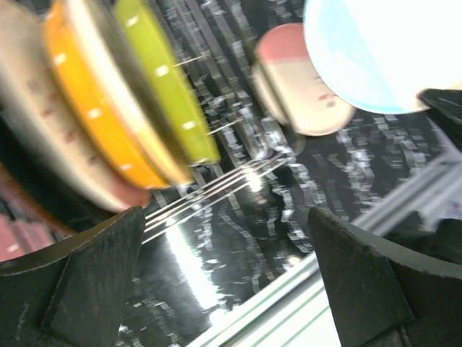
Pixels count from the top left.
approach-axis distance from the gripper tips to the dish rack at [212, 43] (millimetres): 377
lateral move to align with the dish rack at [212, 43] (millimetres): left: 32
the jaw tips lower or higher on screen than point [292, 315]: higher
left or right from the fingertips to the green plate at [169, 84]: left
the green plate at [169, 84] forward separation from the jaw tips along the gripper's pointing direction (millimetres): 116
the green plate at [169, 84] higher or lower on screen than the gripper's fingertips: higher
